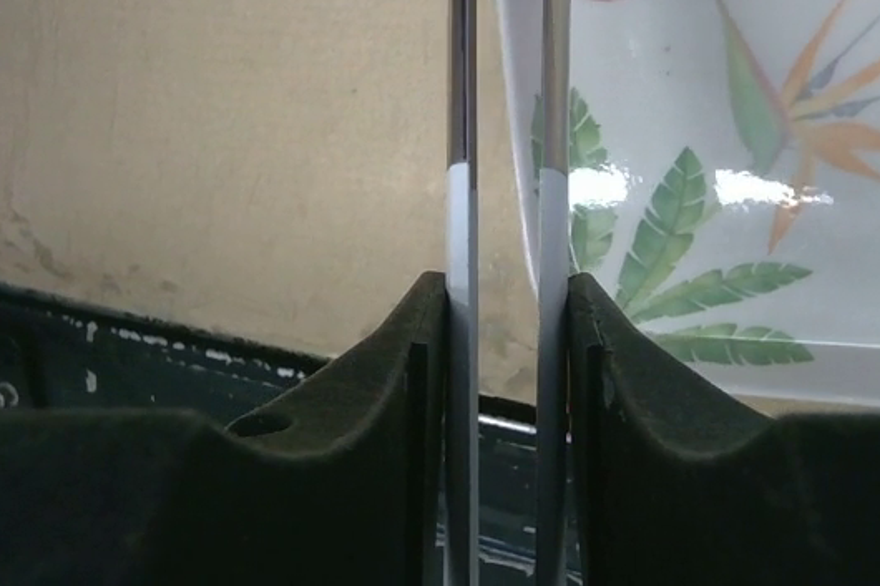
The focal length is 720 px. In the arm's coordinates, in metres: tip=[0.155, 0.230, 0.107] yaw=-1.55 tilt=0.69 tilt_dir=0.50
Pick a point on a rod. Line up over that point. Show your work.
Rod: at (460, 198)
Going straight down, the gripper lands at: (614, 184)
Gap right in the image ~ -0.007 m
Gap up in the image ~ 0.020 m
Image right, in the arm's axes = (cos(yaw), sin(yaw)) = (cos(-1.55), sin(-1.55)) = (0.021, -1.000)
Image up, in the arm's axes = (-sin(yaw), cos(yaw)) = (1.000, 0.021)
Move = gap right * image right + gap up * image up = -0.007 * (0.021, -1.000) + 0.020 * (1.000, 0.021) = (0.020, 0.007) m
Target = tip + move = (0.155, 0.230) + (0.020, 0.007) = (0.175, 0.237) m
Length of the move = sqrt(0.020**2 + 0.007**2) = 0.021 m
Lined up to begin with (within 0.02 m)? 0.021 >= 0.02, so no
